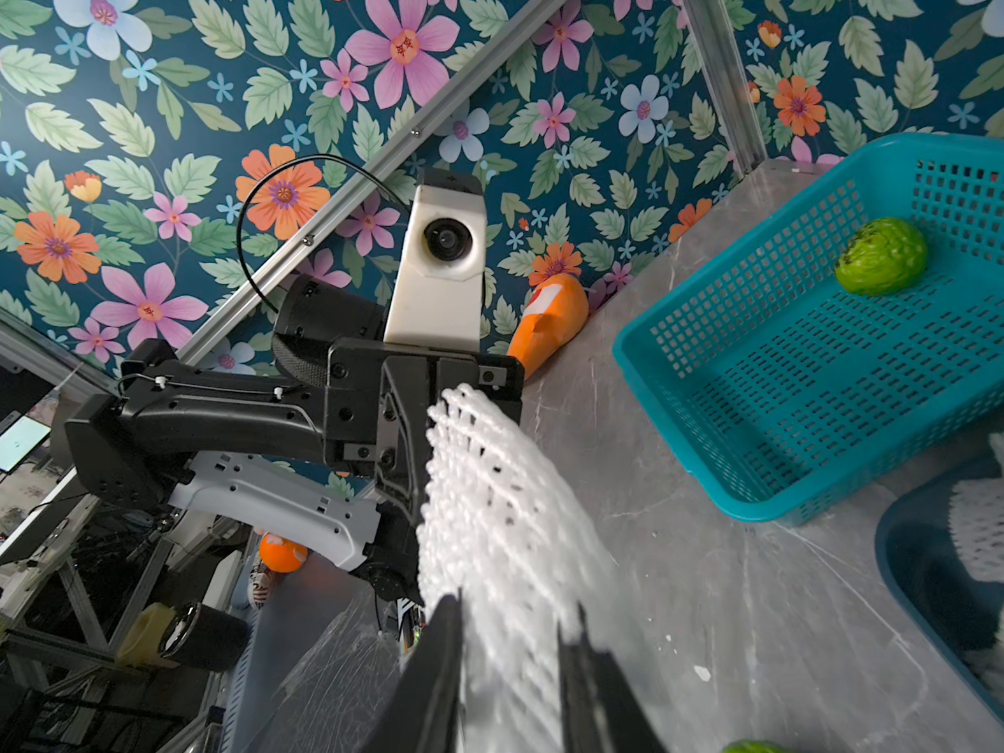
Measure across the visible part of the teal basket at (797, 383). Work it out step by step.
True span ≈ 26.2 cm
Opposite edges: (809, 186), (955, 429)
Span in pixels = √((955 - 809)² + (429 - 186)²) = 283 px
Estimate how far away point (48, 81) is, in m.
0.496
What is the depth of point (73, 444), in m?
0.326
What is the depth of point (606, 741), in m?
0.059
